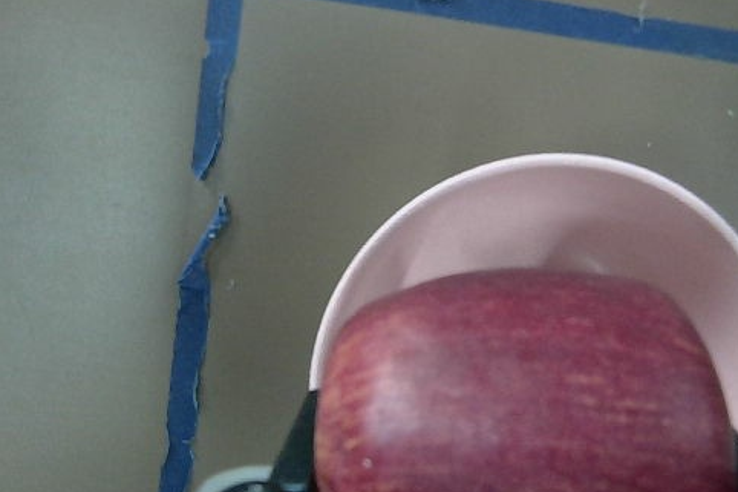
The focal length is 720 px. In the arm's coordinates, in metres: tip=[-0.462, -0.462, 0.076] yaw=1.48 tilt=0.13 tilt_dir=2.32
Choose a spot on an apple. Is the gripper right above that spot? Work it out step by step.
Apple: at (525, 445)
Going straight down, the gripper lands at: (503, 426)
Gap right in the image ≈ -0.002 m
Gap up in the image ≈ 0.012 m (as if seen from straight overhead; perspective puts the point's pixel below the landing spot)
Image right, in the arm's axes = (cos(yaw), sin(yaw)) = (cos(1.48), sin(1.48)) = (0.091, 0.996)
Image up, in the arm's axes = (-sin(yaw), cos(yaw)) = (-0.996, 0.091)
Move = gap right × image right + gap up × image up = -0.002 × (0.091, 0.996) + 0.012 × (-0.996, 0.091) = (-0.012, -0.001) m
Target = tip + move = (-0.462, -0.462) + (-0.012, -0.001) = (-0.474, -0.463) m
Distance to move = √((-0.012)² + (-0.001)²) = 0.012 m
Lined up (within 0.02 m)? 0.012 < 0.02, so yes
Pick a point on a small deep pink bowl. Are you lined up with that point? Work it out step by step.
Small deep pink bowl: at (556, 209)
Going straight down, the gripper lands at: (503, 426)
Gap right in the image ≈ 0.025 m
Gap up in the image ≈ 0.044 m
Image right, in the arm's axes = (cos(yaw), sin(yaw)) = (cos(1.48), sin(1.48)) = (0.091, 0.996)
Image up, in the arm's axes = (-sin(yaw), cos(yaw)) = (-0.996, 0.091)
Move = gap right × image right + gap up × image up = 0.025 × (0.091, 0.996) + 0.044 × (-0.996, 0.091) = (-0.042, 0.029) m
Target = tip + move = (-0.462, -0.462) + (-0.042, 0.029) = (-0.504, -0.433) m
Distance to move = √((-0.042)² + 0.029²) = 0.051 m
Lined up (within 0.02 m)? 0.051 ≥ 0.02, so no
